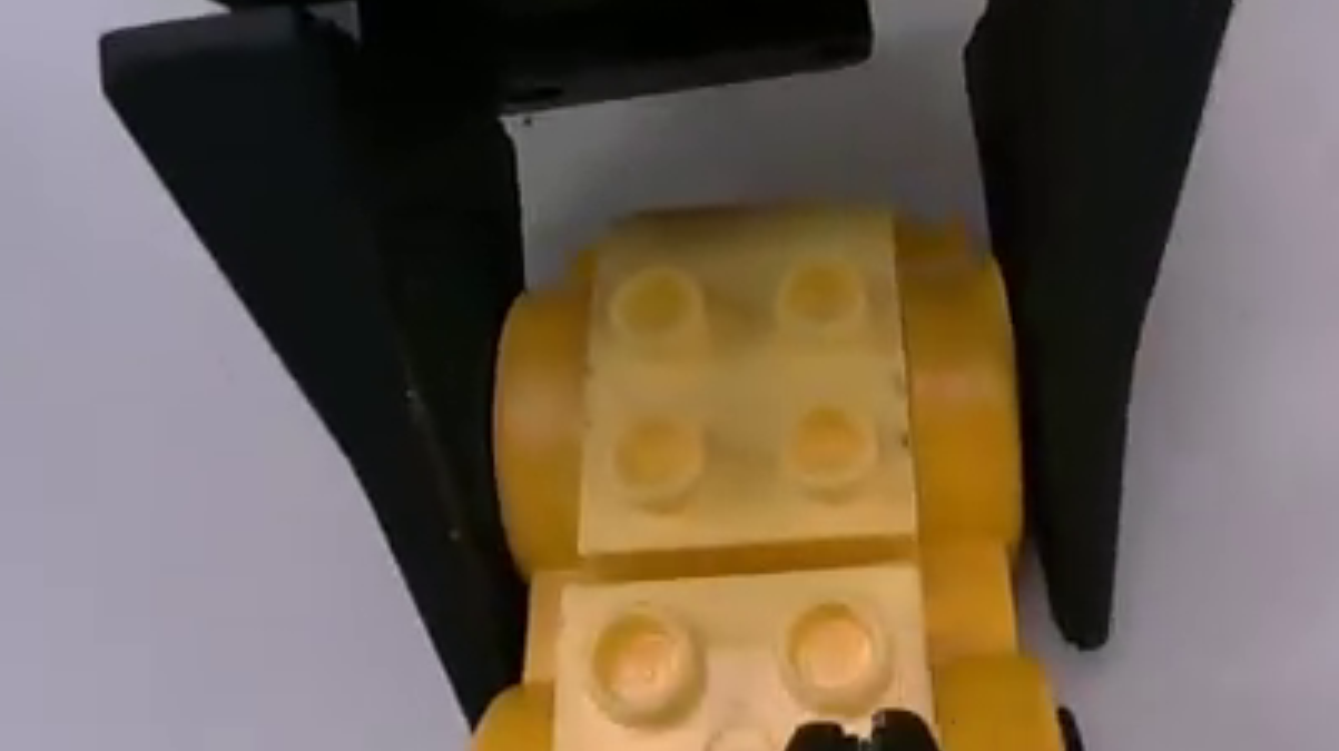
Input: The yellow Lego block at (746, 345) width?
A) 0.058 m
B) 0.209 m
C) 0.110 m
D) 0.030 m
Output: D
